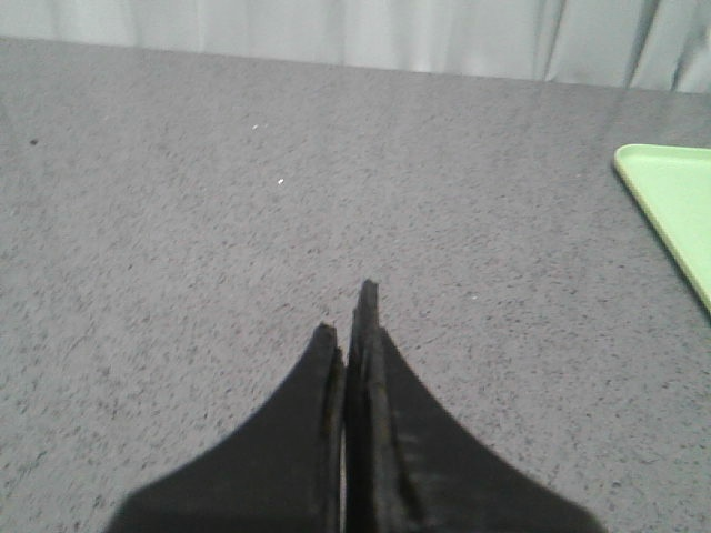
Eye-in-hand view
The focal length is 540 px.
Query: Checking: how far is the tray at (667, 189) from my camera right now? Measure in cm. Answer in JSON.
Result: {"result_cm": 50.6}
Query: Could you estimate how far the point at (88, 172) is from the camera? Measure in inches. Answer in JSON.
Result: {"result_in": 18.7}
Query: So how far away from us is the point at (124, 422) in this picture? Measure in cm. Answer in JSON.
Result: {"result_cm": 29.3}
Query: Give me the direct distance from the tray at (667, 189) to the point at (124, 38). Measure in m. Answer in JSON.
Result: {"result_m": 0.641}
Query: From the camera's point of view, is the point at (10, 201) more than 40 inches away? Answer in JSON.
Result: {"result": false}
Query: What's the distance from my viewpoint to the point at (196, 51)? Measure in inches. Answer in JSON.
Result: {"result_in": 27.5}
